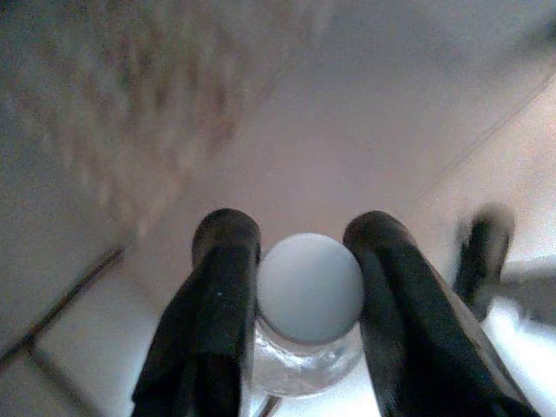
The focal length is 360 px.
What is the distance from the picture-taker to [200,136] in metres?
0.671

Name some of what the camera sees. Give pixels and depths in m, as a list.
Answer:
- white cap (308, 287): 0.080 m

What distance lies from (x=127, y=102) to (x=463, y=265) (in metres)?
0.701

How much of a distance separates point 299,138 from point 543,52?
423mm

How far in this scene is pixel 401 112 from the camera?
0.619 metres

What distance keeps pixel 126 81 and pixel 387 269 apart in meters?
0.722

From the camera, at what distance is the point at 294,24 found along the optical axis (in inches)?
24.27

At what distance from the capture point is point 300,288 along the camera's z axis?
80 millimetres

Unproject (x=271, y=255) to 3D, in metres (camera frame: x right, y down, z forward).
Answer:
(-0.002, 0.012, 0.087)

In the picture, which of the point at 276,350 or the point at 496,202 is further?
the point at 496,202

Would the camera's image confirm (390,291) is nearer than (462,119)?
Yes

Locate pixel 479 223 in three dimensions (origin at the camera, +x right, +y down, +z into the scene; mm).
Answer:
(350, 26, 623)

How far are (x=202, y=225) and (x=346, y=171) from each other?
0.548 meters

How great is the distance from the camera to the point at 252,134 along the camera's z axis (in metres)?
0.662

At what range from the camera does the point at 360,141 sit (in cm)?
63.6

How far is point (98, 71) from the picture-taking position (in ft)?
2.241

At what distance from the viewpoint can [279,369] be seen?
102 millimetres

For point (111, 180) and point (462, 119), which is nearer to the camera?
point (462, 119)
